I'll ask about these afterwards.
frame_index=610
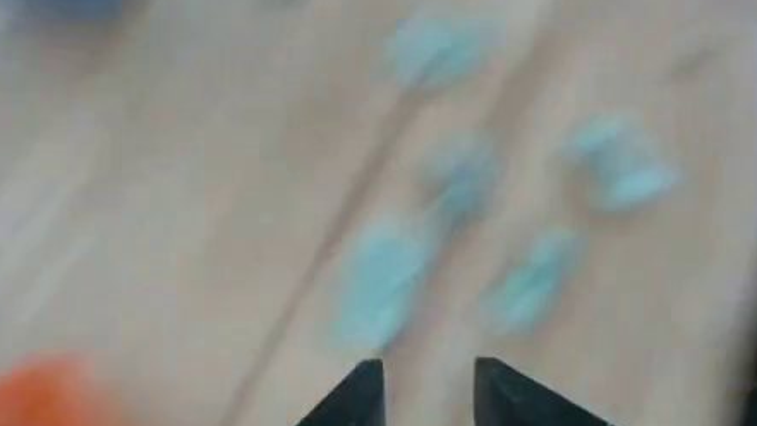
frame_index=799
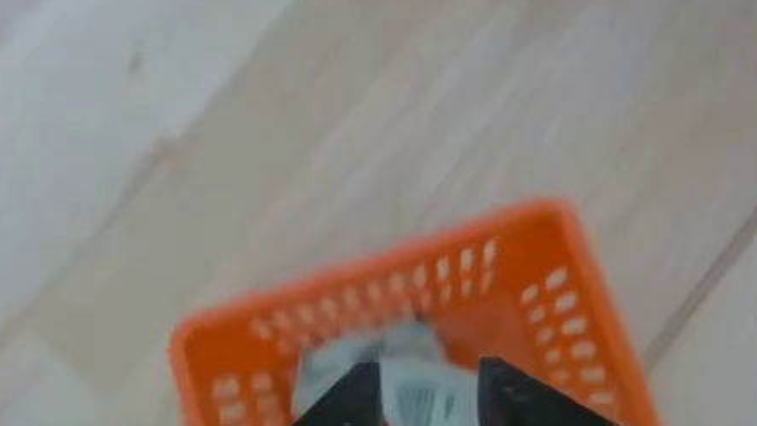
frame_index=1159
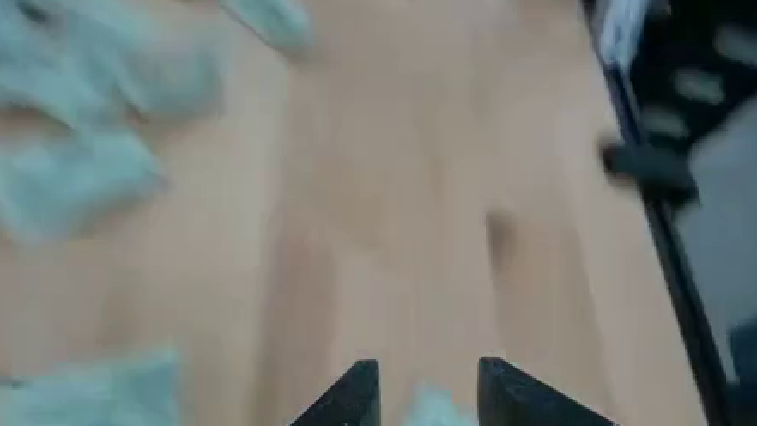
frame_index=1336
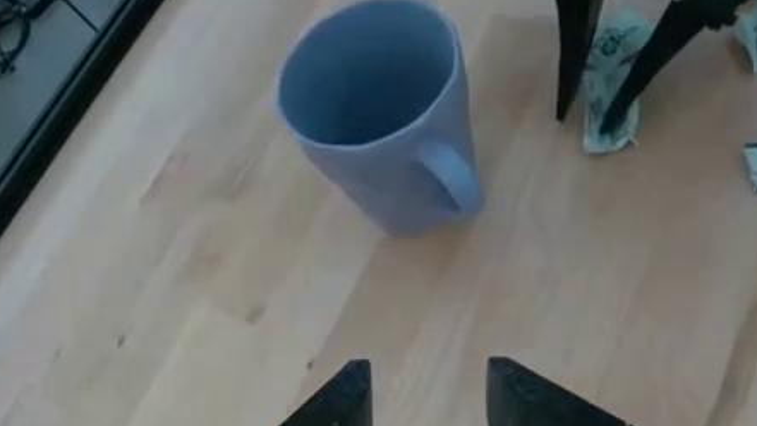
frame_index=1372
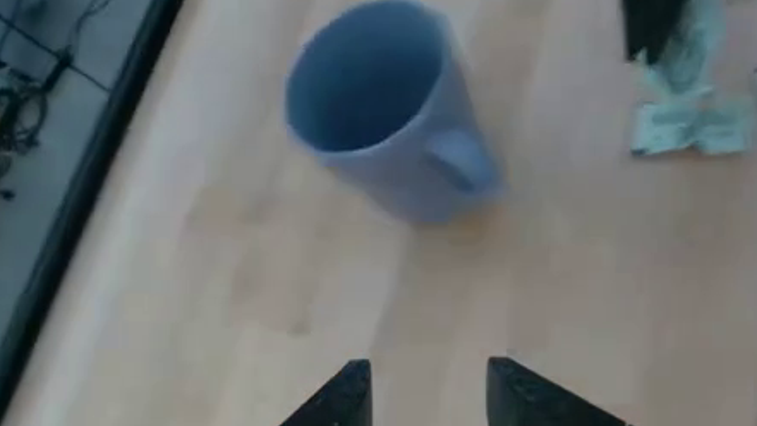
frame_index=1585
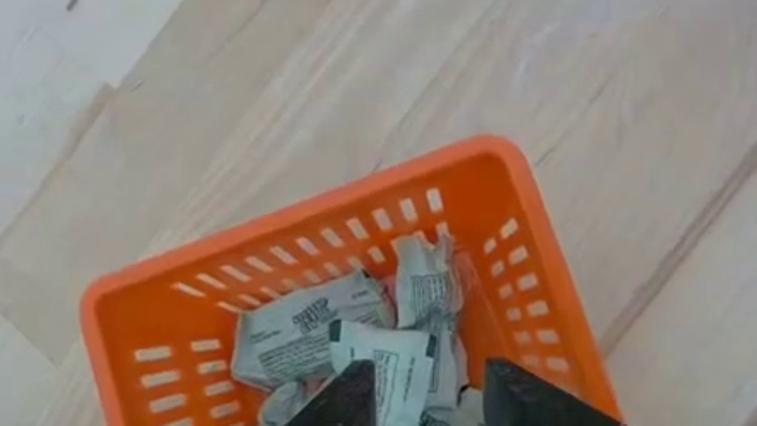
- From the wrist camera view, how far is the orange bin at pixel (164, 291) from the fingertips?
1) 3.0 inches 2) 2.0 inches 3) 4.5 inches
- 1)
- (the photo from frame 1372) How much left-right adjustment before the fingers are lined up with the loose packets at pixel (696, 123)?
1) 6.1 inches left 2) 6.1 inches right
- 2)
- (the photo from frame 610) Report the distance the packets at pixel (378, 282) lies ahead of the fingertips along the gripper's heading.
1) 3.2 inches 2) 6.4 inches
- 2)
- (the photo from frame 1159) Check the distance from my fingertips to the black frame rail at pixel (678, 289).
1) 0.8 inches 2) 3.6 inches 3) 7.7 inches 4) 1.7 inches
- 3)
